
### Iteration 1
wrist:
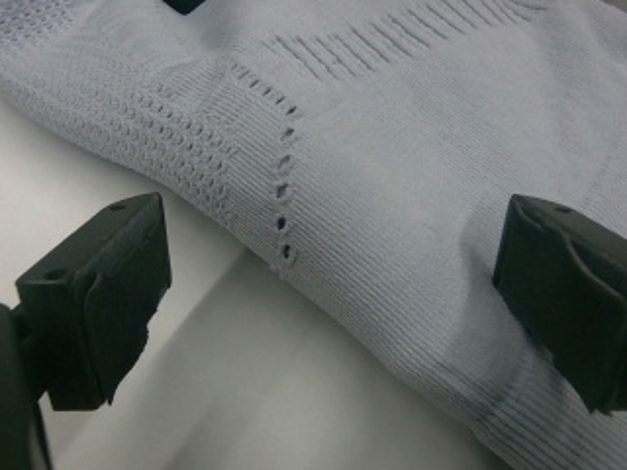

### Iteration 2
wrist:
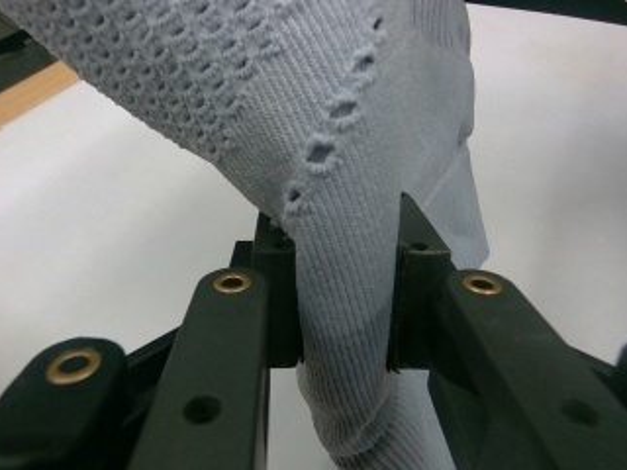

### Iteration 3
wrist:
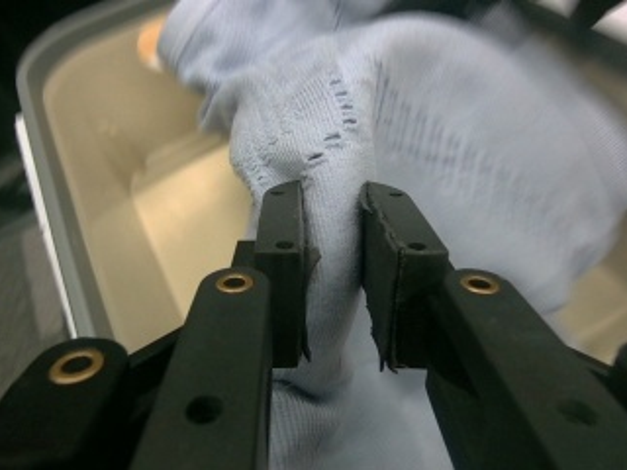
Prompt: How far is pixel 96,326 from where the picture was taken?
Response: 11.6 cm

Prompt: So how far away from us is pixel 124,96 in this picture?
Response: 23.2 cm

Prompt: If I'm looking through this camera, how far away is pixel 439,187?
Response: 13.0 cm

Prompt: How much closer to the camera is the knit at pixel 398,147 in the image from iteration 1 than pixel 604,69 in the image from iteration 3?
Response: 5.4 cm

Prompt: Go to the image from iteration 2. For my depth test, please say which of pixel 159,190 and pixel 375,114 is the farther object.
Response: pixel 159,190

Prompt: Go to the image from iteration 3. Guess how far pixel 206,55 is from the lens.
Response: 16.8 cm

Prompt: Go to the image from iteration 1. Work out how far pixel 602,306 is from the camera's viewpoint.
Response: 6.7 cm

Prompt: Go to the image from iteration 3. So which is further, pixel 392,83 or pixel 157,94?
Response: pixel 157,94

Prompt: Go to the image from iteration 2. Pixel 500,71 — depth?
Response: 38.7 cm

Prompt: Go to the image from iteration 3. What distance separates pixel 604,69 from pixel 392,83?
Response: 9.1 cm

